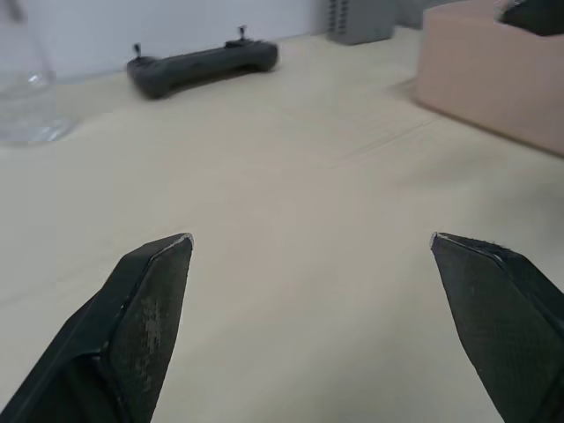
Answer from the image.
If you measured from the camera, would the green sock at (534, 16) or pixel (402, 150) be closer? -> the green sock at (534, 16)
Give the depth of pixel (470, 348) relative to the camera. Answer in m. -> about 0.082 metres
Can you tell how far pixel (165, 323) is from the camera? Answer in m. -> about 0.076 metres
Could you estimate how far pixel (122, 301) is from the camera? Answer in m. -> about 0.062 metres
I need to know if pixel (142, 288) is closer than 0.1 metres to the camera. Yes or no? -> yes
